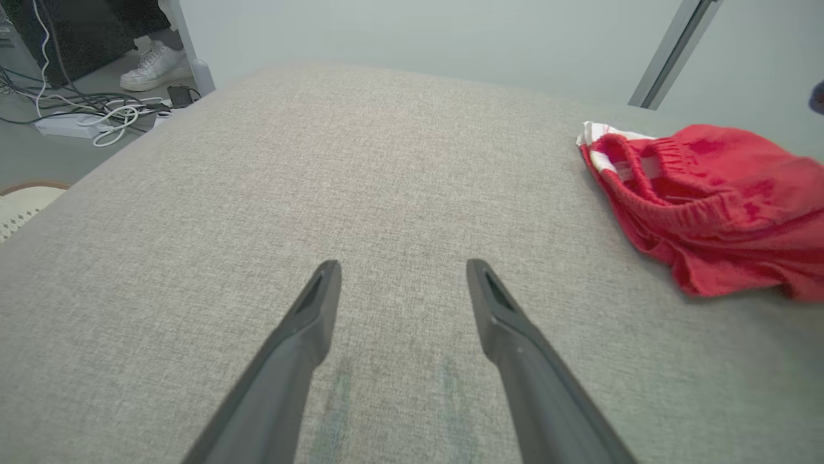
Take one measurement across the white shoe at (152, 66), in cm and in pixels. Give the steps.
Actual size: about 13.2 cm
Edges: (147, 51), (158, 85)
Size in pixels = sqrt((158 - 147)^2 + (85 - 51)^2) = 36 px
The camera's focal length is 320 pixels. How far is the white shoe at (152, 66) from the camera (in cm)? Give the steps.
Distance from the camera = focal length * actual size / size in pixels = 320 * 13.2 / 36 = 117.3 cm
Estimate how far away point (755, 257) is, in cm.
15.8
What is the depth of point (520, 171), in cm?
23.6
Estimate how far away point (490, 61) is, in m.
0.628
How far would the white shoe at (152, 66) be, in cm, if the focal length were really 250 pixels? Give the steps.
Distance from the camera = focal length * actual size / size in pixels = 250 * 13.2 / 36 = 91.7 cm
